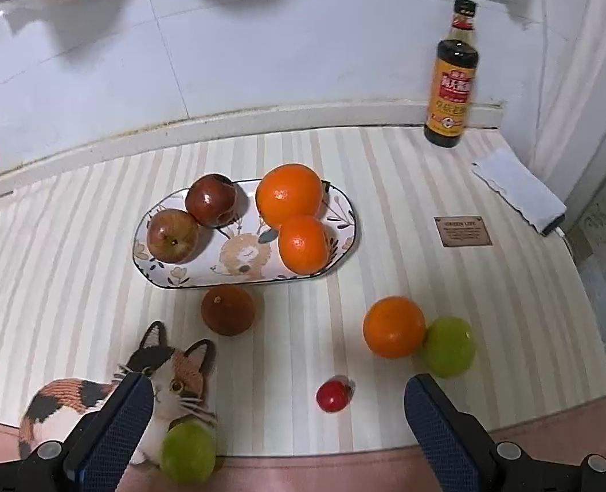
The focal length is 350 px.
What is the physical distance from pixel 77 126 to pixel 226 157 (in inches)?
11.19

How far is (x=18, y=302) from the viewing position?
40.8 cm

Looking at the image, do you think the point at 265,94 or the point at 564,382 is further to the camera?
the point at 265,94

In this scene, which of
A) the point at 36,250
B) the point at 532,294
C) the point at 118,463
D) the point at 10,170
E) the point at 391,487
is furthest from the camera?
the point at 10,170

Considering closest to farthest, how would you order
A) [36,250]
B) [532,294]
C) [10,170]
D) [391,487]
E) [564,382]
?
[391,487] < [564,382] < [532,294] < [36,250] < [10,170]

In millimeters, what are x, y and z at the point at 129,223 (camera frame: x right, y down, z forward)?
(-253, -38, 478)

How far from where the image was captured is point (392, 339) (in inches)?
12.53

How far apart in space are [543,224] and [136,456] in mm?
598

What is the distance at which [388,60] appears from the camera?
1.593ft

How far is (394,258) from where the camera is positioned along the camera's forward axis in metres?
0.420

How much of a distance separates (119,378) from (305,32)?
515 mm

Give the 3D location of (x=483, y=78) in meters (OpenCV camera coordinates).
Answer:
(0.311, -0.292, 0.503)

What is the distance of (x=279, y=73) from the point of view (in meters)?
0.498

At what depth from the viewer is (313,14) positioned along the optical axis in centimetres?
41.8

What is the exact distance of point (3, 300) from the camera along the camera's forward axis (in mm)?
411

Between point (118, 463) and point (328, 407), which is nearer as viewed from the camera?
point (118, 463)

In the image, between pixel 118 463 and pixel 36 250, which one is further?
pixel 36 250

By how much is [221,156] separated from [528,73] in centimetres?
56.0

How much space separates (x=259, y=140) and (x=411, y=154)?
245 mm

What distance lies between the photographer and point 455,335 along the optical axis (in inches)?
12.30

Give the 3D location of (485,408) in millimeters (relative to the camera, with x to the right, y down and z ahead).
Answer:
(197, 164, 309)

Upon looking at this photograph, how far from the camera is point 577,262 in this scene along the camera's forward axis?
0.539 m

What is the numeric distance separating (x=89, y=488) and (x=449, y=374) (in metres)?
0.325
